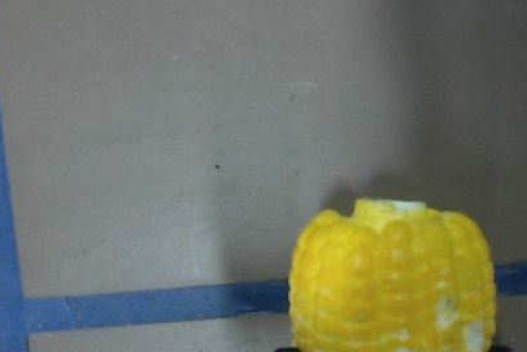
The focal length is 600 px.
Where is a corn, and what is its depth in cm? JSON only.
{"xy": [393, 289], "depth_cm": 12.4}
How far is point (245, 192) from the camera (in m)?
0.169
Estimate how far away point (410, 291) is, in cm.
12.4
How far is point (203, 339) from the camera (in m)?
0.171
